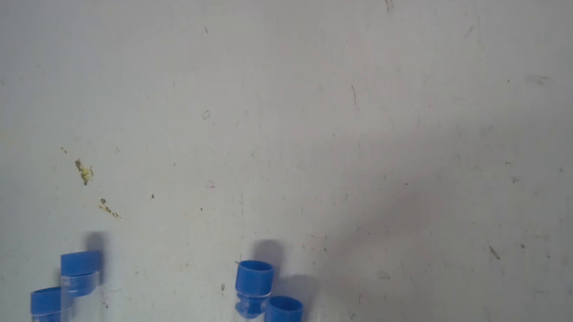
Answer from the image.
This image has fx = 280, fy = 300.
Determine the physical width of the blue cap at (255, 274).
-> 1.5 cm.
